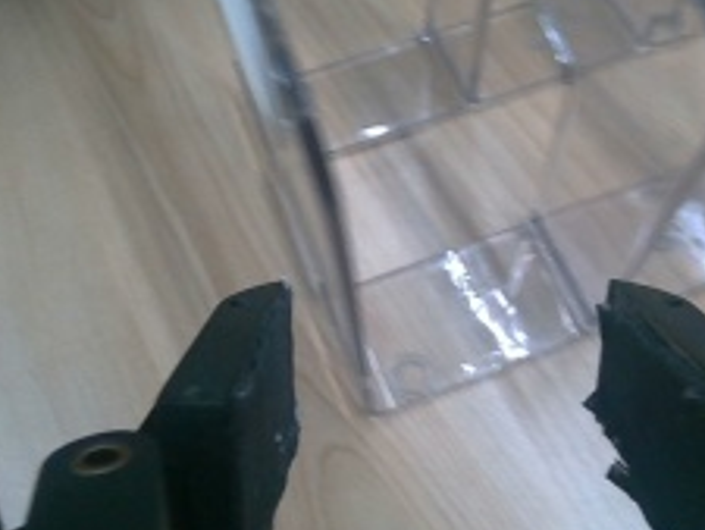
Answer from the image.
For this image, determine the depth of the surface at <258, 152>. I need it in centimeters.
About 26.6 centimeters

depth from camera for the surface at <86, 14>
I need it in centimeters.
About 30.5 centimeters

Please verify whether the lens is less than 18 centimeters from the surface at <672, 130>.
No

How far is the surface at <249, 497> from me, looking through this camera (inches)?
About 2.9 inches

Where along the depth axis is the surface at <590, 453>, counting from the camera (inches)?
About 8.1 inches

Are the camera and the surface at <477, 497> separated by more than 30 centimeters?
No

